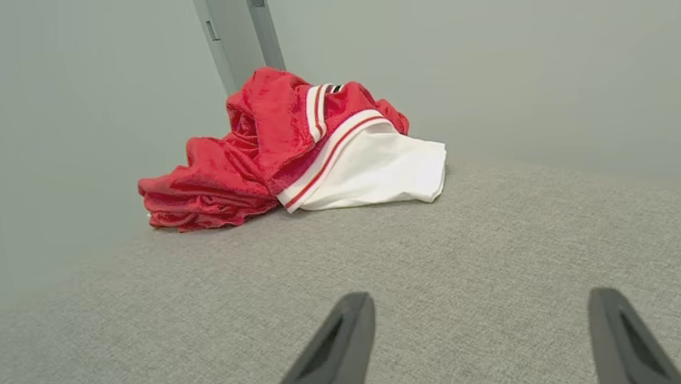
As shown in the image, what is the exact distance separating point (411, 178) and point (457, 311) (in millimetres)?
186

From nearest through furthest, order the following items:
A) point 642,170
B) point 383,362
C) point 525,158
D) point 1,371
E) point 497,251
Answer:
point 383,362, point 497,251, point 1,371, point 642,170, point 525,158

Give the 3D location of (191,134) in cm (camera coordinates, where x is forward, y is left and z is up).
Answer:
(111.2, 27.1, 10.3)

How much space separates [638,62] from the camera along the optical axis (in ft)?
2.06

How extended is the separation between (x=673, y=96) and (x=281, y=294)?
0.54 m

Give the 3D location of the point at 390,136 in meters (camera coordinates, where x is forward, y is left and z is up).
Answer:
(0.489, -0.045, 0.049)

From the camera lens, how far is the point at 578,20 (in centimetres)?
66.8

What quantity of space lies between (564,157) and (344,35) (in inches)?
18.21

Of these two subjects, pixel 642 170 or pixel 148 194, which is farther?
pixel 642 170

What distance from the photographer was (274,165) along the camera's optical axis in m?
0.46

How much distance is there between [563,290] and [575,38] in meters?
0.51

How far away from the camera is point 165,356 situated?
331 mm

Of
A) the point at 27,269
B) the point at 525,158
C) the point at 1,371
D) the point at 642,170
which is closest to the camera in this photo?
the point at 1,371

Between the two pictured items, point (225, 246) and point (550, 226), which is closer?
point (550, 226)

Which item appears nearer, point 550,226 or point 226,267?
point 550,226

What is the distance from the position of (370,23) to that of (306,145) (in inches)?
21.44

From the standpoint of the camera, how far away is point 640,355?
78 millimetres

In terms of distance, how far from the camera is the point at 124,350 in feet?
1.15

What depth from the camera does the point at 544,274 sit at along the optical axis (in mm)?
293

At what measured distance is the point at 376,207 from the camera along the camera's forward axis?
0.44 metres

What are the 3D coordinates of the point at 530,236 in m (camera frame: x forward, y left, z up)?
(0.337, -0.124, -0.028)

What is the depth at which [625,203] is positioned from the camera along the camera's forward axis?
357 mm

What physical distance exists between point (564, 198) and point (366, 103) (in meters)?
0.20
